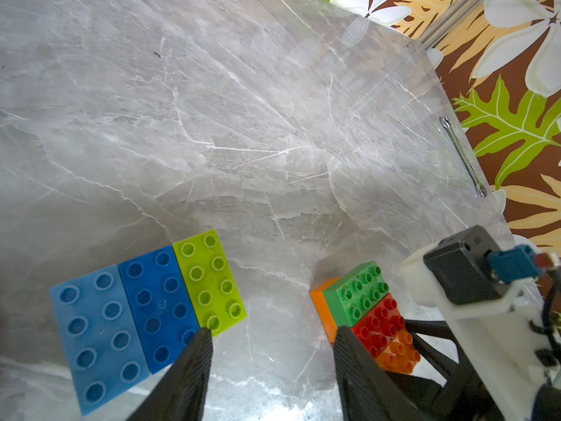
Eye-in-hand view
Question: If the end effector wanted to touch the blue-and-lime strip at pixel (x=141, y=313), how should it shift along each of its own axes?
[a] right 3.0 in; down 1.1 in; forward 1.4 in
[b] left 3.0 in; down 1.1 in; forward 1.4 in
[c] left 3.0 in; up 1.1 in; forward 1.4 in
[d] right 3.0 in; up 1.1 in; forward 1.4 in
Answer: b

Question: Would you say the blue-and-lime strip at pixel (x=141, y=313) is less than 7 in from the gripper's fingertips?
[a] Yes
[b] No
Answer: a

